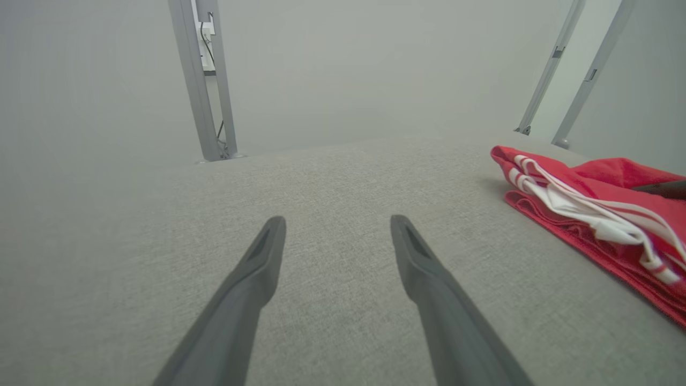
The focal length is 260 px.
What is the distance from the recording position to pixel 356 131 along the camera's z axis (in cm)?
68.5

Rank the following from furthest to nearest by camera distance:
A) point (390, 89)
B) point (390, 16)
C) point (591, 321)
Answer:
point (390, 89) → point (390, 16) → point (591, 321)

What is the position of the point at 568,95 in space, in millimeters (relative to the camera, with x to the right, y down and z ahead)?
(697, -278, 793)

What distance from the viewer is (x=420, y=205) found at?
22.8 centimetres

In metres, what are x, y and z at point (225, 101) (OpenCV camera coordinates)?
(-0.226, -0.166, 0.518)

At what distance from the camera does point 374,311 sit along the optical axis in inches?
5.65

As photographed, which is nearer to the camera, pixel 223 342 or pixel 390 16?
pixel 223 342

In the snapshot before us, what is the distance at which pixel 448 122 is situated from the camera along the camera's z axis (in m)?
0.80

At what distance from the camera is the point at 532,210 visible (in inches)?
9.02

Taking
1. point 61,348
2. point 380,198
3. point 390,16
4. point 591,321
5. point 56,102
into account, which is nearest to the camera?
point 61,348

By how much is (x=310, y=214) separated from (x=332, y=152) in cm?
13.2

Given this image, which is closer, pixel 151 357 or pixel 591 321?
pixel 151 357

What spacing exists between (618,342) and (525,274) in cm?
5.7

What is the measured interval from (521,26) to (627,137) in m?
0.43

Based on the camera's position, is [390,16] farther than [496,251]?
Yes

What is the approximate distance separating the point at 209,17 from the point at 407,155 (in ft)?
1.32

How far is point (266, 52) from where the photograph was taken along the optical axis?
1.646 ft

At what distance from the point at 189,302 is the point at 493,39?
34.06 inches

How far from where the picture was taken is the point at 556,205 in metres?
0.20

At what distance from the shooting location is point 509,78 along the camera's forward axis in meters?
0.80

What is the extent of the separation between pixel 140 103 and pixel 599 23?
1.13 metres

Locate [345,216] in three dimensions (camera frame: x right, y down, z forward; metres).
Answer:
(0.003, 0.024, 0.209)

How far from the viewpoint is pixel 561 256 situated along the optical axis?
19.1 centimetres
